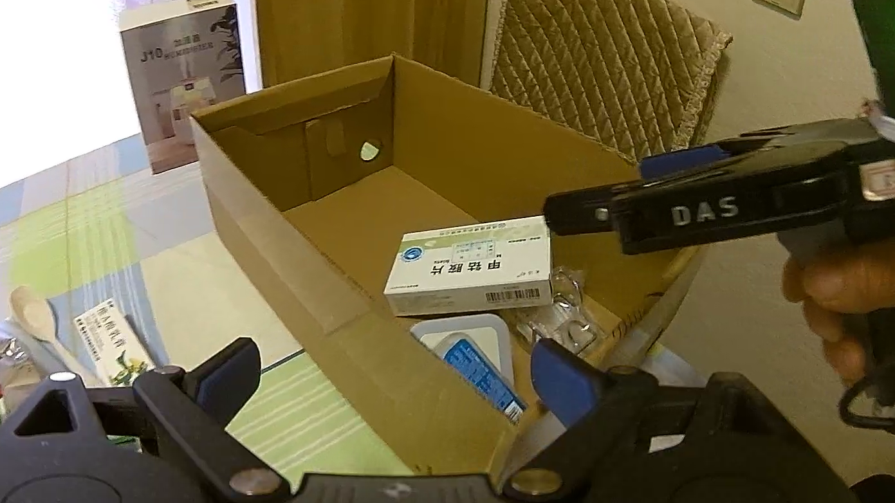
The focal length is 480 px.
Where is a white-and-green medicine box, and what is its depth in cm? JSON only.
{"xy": [471, 266], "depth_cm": 34.2}
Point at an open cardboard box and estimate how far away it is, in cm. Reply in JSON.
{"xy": [278, 231], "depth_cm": 25.8}
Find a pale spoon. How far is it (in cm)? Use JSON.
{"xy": [36, 311], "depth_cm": 33.1}
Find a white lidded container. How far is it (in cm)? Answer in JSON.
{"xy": [468, 353], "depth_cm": 24.7}
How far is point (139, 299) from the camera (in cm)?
36.7
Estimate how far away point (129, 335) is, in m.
0.30
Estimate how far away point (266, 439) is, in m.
0.28
